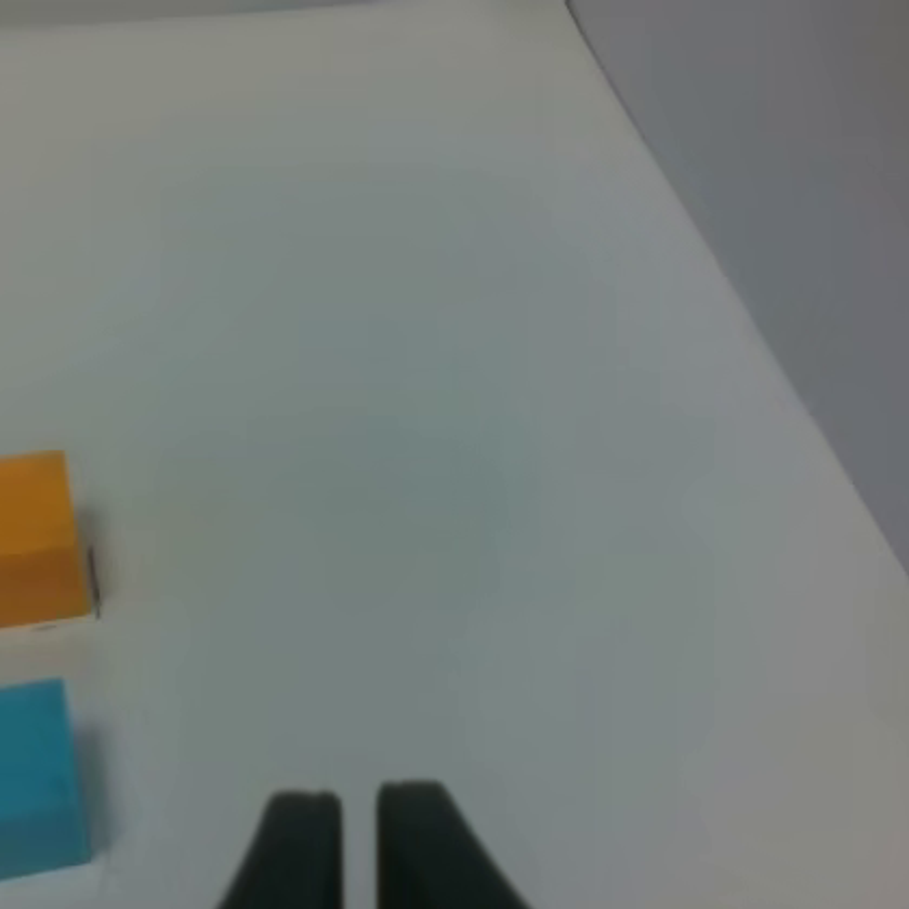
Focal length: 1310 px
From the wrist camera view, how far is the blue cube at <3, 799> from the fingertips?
Estimated at 256 millimeters.
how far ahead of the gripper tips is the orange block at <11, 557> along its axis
That'd be 278 millimeters.
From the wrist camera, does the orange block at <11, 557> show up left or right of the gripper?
Going by the photo, left.
